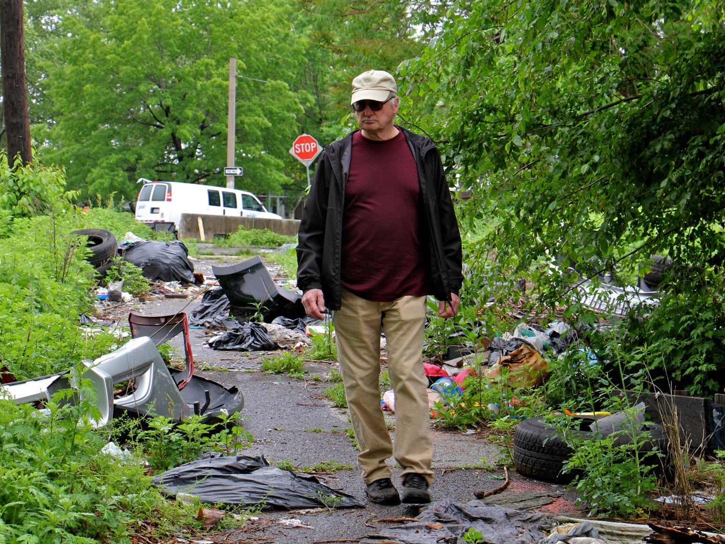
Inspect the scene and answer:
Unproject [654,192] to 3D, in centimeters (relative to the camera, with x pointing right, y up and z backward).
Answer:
(177, 48, -490)

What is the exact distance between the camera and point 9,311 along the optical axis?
19.9 feet

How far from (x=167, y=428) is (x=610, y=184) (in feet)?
10.1

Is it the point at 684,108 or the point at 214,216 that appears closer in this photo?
the point at 684,108

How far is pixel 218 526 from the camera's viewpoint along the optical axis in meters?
3.68

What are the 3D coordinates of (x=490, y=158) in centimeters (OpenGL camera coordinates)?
(86, 77, -548)

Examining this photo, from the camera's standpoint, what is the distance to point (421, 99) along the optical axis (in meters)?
6.40

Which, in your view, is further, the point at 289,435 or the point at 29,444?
the point at 289,435

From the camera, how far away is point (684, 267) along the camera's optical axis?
5.83 meters

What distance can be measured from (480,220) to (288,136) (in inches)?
1437

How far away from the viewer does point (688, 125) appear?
4.82m

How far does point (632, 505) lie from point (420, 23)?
15.3 metres

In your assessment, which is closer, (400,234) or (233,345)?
(400,234)

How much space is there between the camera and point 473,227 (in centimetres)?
586

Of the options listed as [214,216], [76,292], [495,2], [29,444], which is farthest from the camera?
[214,216]

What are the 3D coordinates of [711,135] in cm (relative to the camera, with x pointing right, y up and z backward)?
(200, 78, -465)

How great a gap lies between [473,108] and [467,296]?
51.8 inches

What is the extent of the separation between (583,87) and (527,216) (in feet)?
3.23

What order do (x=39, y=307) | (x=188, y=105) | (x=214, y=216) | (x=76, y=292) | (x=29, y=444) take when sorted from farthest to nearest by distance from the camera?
(x=188, y=105), (x=214, y=216), (x=76, y=292), (x=39, y=307), (x=29, y=444)

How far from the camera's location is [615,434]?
13.9ft

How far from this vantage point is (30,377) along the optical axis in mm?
5096

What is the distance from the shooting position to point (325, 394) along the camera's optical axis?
715cm

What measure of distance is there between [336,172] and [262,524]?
1794 mm
